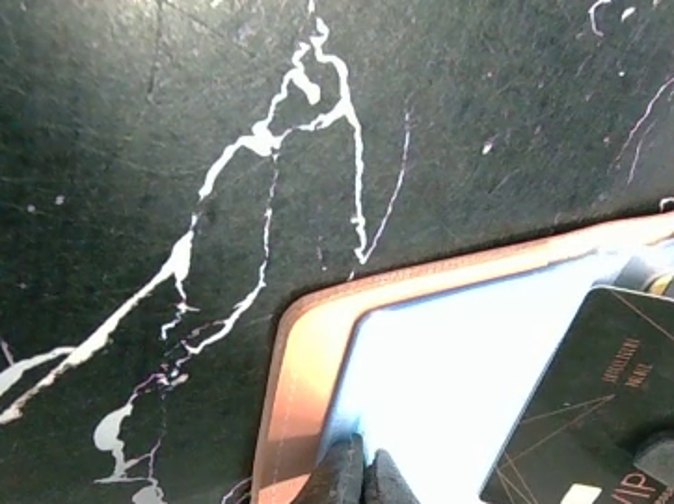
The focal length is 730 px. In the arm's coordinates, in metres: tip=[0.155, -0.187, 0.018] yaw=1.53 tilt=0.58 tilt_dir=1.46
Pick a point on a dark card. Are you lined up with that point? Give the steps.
Dark card: at (641, 365)
Going straight down, the gripper lands at: (343, 429)
Offset right in the picture ~ 0.071 m
Offset up in the picture ~ -0.010 m, after correcting for the viewing angle (in raw pixels, the point is above the landing spot)
Picture right, in the arm's axes = (cos(yaw), sin(yaw)) = (cos(1.53), sin(1.53)) = (0.041, 0.999)
Picture up, in the arm's axes = (-sin(yaw), cos(yaw)) = (-0.999, 0.041)
Move = offset right * picture right + offset up * picture up = 0.071 * (0.041, 0.999) + (-0.010) * (-0.999, 0.041) = (0.013, 0.071) m
Target = tip + move = (0.155, -0.187) + (0.013, 0.071) = (0.168, -0.116) m
Distance to move = sqrt(0.013**2 + 0.071**2) = 0.072 m
Lined up (within 0.02 m)? 0.072 >= 0.02, so no
